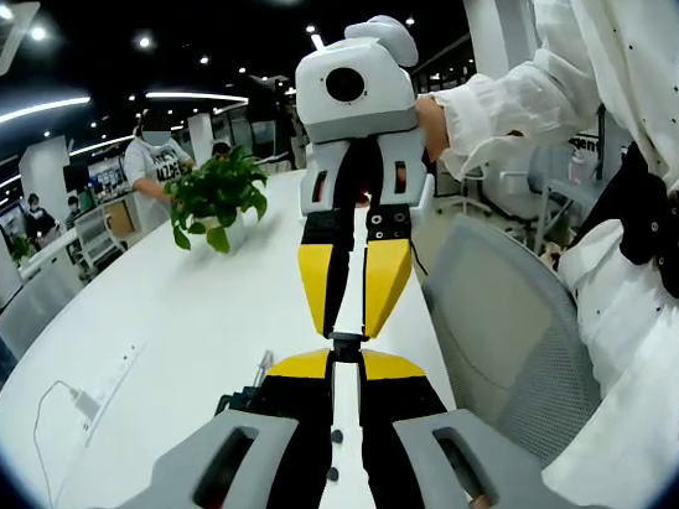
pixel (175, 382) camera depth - 13.6 in
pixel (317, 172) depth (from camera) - 6.5 in
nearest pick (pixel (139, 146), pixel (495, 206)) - pixel (139, 146)
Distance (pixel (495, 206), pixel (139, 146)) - 108.8 in
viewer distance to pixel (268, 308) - 20.0 in
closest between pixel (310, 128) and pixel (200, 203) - pixel (310, 128)
